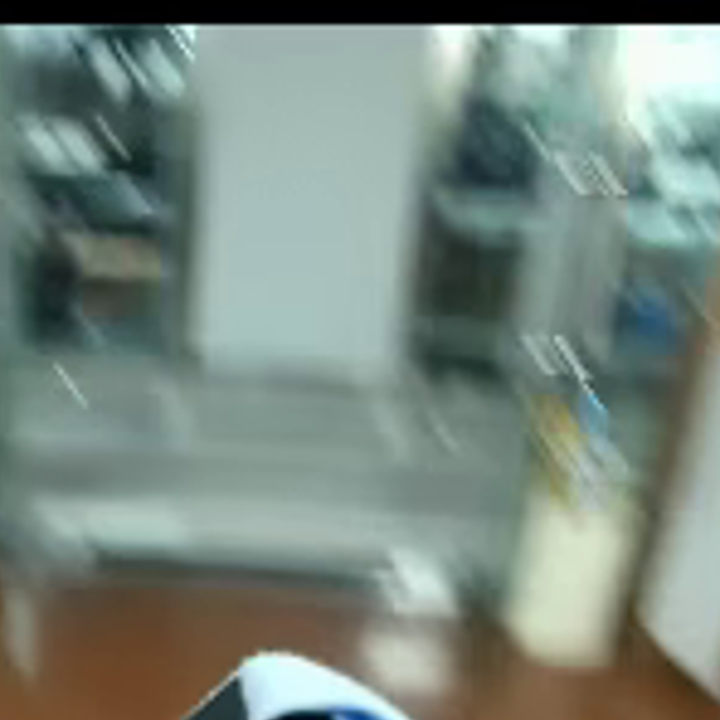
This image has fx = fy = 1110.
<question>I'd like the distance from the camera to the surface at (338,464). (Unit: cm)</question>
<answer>310.3</answer>
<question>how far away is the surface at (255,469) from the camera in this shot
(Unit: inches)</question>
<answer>121.9</answer>
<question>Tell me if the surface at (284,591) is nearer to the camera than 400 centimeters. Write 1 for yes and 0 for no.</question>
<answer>1</answer>
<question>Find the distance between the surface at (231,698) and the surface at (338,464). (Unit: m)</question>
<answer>2.935</answer>
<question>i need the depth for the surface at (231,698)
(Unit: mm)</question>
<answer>178</answer>
